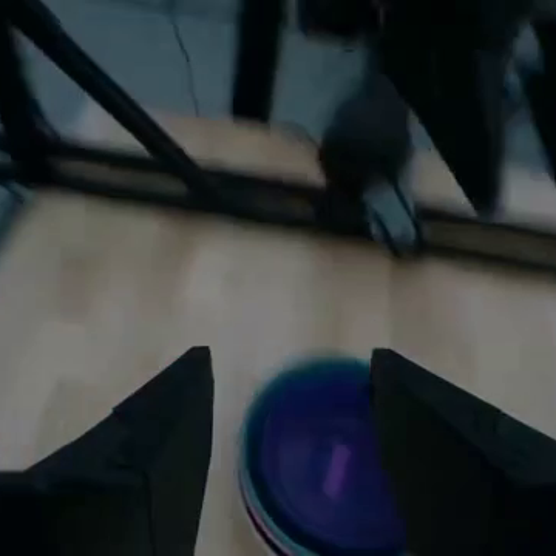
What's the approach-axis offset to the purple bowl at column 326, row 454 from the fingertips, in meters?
approx. 0.210 m

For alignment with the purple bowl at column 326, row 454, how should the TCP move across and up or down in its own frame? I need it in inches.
right 2.2 in and down 7.8 in

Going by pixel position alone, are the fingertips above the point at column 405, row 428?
yes

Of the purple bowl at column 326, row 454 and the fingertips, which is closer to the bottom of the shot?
the purple bowl at column 326, row 454

